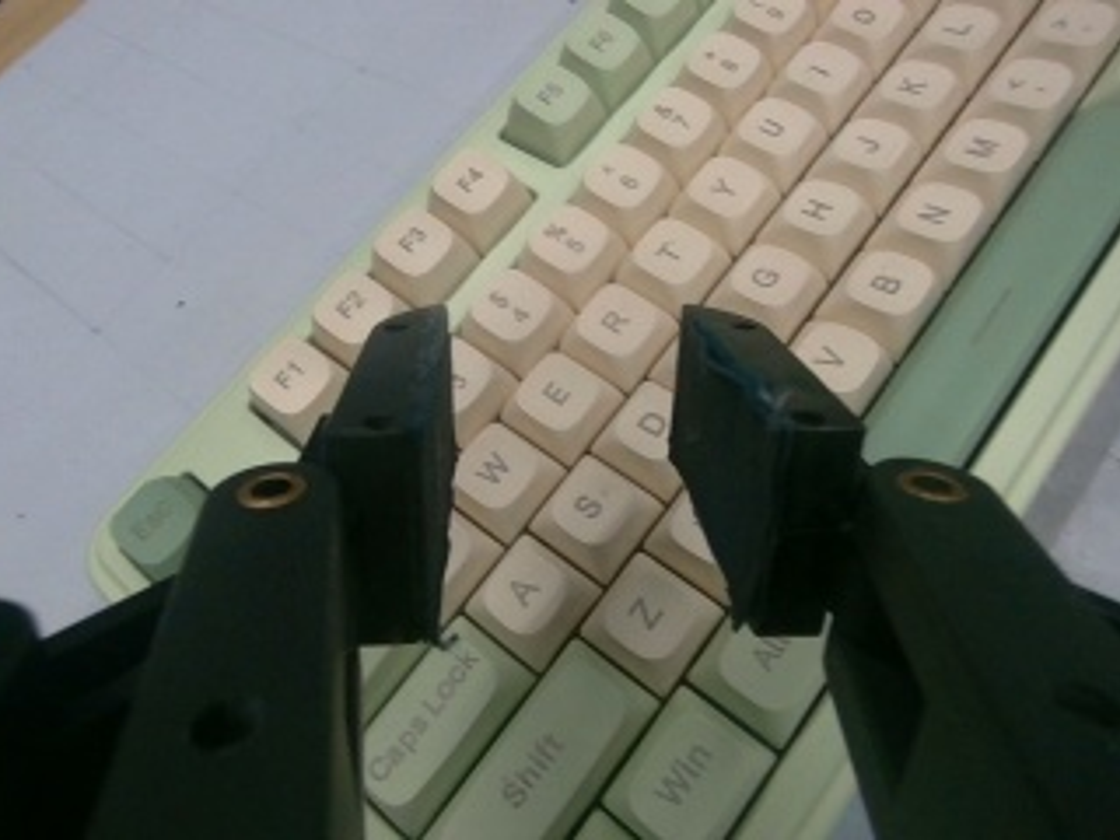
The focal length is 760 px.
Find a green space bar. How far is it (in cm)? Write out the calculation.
Position in the image: (960, 376)
Opposite edges: (973, 258), (1058, 314)
Size in pixels = √((1058 - 973)² + (314 - 258)²) = 102 px
True size ≈ 1.8 cm
Depth = focal length · true size / size in pixels = 760 · 1.8 / 102 = 13.4 cm
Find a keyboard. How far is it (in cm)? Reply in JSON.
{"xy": [915, 176], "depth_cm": 15.6}
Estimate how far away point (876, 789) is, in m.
0.070
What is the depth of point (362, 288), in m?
0.157
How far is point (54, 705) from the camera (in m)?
0.062
